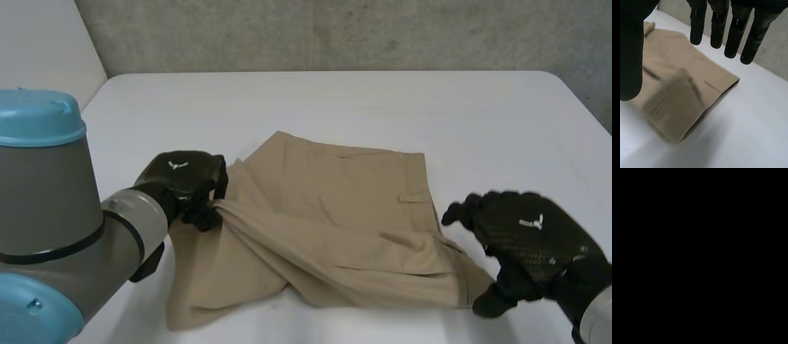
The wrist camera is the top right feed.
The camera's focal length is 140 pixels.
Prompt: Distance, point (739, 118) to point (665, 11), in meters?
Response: 0.934 meters

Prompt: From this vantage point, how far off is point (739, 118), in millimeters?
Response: 323 millimeters

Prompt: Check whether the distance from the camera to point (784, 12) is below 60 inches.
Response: yep

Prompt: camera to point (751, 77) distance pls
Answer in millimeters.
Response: 563 millimeters

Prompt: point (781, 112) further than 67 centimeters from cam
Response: nope

